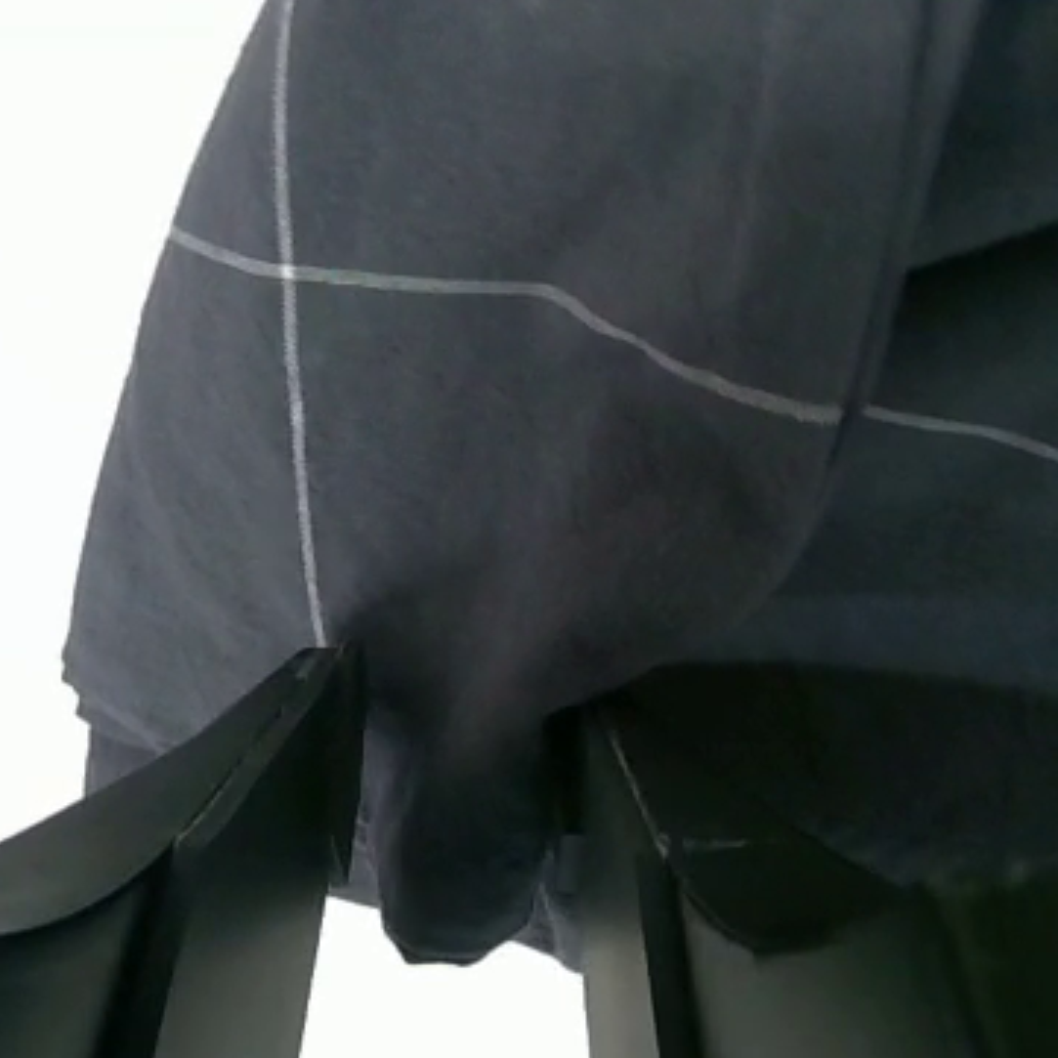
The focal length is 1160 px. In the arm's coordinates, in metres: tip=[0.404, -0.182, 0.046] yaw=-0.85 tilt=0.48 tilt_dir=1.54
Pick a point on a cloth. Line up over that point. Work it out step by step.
Cloth: pixel (490, 388)
Going straight down, the gripper lands at: (448, 681)
Error right in the image ≈ 0.004 m
Error up in the image ≈ 0.040 m
Image right, in the arm's axes = (cos(yaw), sin(yaw)) = (cos(-0.85), sin(-0.85)) = (0.660, -0.751)
Image up, in the arm's axes = (-sin(yaw), cos(yaw)) = (0.751, 0.660)
Move = error right × image right + error up × image up = 0.004 × (0.660, -0.751) + 0.040 × (0.751, 0.660) = (0.033, 0.023) m
Target = tip + move = (0.404, -0.182) + (0.033, 0.023) = (0.437, -0.159) m
Length of the move = √(0.033² + 0.023²) = 0.040 m
Lined up before the move (within 0.02 m)? 0.040 ≥ 0.02, so no
